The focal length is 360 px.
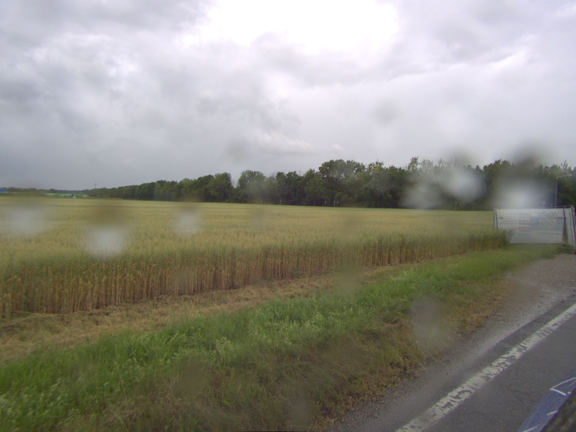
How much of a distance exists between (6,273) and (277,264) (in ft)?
17.9

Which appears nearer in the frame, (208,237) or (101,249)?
(101,249)

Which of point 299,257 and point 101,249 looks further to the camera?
point 299,257

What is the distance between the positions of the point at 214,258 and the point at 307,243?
2589 mm

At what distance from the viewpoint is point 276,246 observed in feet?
28.7

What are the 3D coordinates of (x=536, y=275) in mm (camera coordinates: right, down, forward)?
(6025, 1396, 8928)

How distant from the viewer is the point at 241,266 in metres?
8.02

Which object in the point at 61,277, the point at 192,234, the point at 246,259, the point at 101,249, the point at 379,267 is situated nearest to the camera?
the point at 61,277

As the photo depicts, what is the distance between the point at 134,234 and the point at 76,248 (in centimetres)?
200

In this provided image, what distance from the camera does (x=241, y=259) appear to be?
320 inches

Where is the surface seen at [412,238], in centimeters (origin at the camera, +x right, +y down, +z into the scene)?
(421, 74, 1231)

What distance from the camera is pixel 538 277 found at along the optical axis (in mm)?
8629

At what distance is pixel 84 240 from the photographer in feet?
24.1

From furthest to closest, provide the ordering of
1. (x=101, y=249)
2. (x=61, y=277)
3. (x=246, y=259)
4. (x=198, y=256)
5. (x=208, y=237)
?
(x=208, y=237) → (x=246, y=259) → (x=198, y=256) → (x=101, y=249) → (x=61, y=277)

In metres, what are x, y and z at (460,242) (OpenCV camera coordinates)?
(7.07, 1.05, 14.92)

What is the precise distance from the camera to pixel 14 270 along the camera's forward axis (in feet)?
17.3

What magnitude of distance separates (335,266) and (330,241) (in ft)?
2.20

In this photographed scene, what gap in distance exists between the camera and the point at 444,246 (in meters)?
14.0

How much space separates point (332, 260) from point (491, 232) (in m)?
10.7

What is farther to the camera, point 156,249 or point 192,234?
point 192,234

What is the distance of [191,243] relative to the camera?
777cm

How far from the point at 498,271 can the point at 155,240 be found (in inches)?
332

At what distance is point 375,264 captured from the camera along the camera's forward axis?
36.2ft
